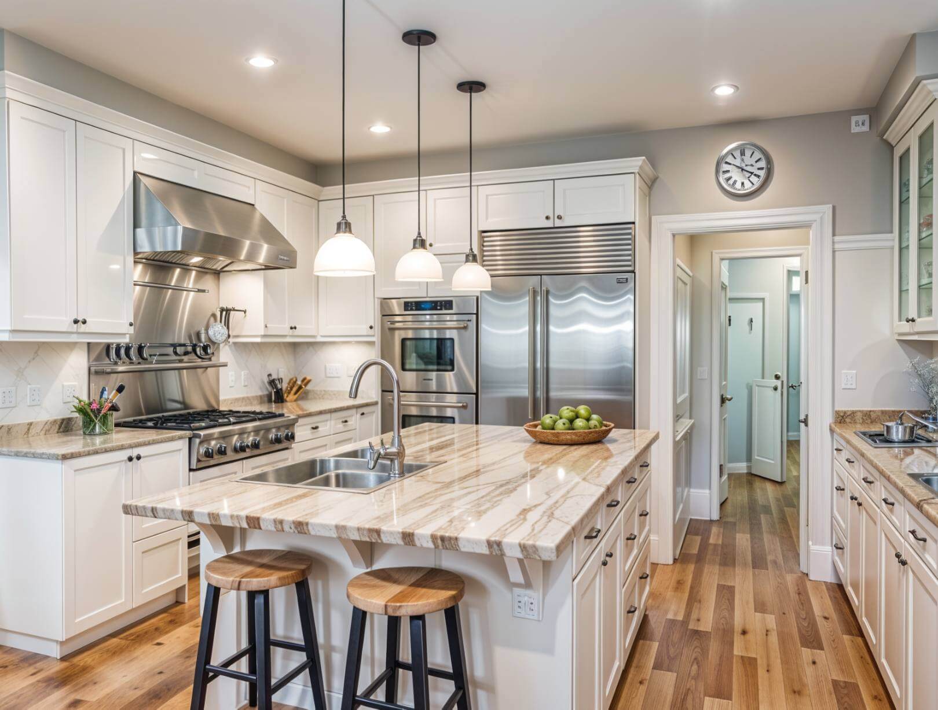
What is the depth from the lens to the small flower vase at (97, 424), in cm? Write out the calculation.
Opposite edges: (81, 426), (114, 422)
Actual size across the view ≈ 16.3 cm
Size in pixels = √((114 - 81)² + (426 - 422)²) = 33 px
Focal length ≈ 680 px
Depth = focal length · actual size / size in pixels = 680 · 16.3 / 33 = 335.9 cm
